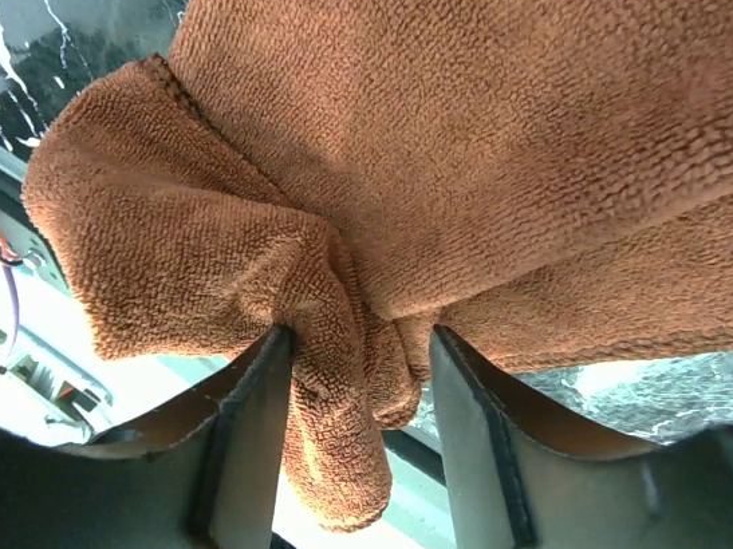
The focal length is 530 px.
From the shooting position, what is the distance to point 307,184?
0.462ft

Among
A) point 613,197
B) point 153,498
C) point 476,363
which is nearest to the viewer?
point 153,498

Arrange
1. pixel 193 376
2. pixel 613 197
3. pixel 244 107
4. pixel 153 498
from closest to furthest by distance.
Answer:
pixel 153 498, pixel 613 197, pixel 244 107, pixel 193 376

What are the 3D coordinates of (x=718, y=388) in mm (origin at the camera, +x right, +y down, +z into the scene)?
(85, 28, 125)

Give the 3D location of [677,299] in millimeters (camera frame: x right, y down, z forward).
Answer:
(62, 5, 104)

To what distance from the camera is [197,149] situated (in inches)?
5.54

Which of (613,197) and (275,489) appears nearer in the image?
(613,197)

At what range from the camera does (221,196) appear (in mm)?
136

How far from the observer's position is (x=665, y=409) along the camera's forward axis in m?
0.141

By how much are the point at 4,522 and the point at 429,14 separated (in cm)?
9.0

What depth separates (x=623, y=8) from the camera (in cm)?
7.3

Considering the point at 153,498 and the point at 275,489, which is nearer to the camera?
the point at 153,498

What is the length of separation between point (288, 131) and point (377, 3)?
44 millimetres

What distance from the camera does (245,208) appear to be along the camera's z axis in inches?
5.23

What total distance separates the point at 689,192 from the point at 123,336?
120 mm

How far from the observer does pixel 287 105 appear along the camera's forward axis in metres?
0.123

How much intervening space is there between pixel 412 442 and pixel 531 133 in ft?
0.685

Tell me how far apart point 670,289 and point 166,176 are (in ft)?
0.399

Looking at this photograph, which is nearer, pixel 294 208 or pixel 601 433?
pixel 601 433

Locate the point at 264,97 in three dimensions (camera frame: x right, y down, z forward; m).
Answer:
(-0.024, -0.043, 0.125)

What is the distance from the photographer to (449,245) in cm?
11.7

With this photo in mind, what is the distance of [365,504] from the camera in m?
0.159
